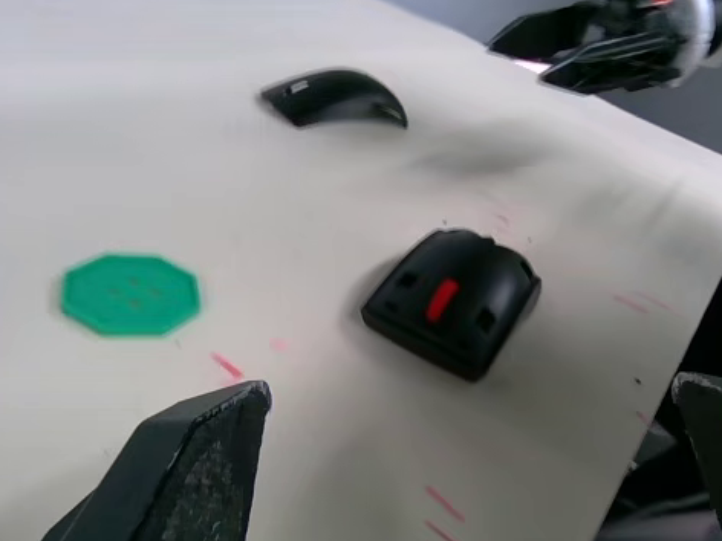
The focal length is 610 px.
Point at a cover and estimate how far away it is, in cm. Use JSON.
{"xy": [335, 98], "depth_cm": 41.9}
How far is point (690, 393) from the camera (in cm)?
10.2
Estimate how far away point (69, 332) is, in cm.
19.9
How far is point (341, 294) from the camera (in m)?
0.27
